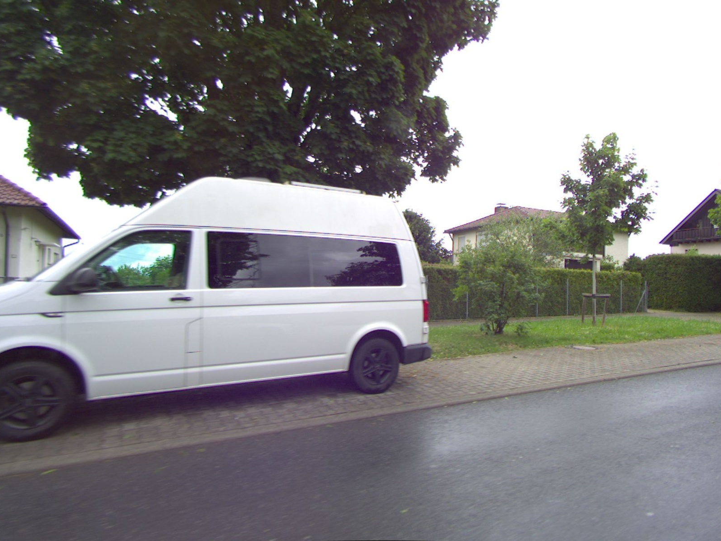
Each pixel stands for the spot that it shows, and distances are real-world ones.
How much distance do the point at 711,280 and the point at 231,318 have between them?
27.8 metres

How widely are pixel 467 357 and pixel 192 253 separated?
208 inches

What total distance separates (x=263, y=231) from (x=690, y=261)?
2558 cm

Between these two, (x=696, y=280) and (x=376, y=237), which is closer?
(x=376, y=237)

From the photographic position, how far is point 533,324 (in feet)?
41.7

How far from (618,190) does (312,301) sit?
12.4 metres

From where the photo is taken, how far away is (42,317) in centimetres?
391

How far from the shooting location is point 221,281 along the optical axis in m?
4.62

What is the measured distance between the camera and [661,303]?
23.2m

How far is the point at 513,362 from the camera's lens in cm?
737

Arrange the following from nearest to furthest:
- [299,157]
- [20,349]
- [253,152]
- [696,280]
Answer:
[20,349]
[253,152]
[299,157]
[696,280]

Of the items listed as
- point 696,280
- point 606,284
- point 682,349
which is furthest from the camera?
point 696,280

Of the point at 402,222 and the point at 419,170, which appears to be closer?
the point at 402,222

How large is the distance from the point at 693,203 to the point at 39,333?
173 ft

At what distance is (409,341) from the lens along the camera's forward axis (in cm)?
572

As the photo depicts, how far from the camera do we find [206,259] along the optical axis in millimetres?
4627

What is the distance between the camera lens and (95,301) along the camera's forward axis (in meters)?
4.10

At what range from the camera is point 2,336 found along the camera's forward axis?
12.4 ft

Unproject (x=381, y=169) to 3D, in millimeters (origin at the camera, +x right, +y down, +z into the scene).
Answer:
(396, -1778, 8165)

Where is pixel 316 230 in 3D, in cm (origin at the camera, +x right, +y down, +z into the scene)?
(-52, -45, 526)

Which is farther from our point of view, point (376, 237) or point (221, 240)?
point (376, 237)

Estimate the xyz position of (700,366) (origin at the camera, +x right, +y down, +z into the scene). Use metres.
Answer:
(6.00, 1.62, 7.52)

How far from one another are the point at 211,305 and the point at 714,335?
42.9ft
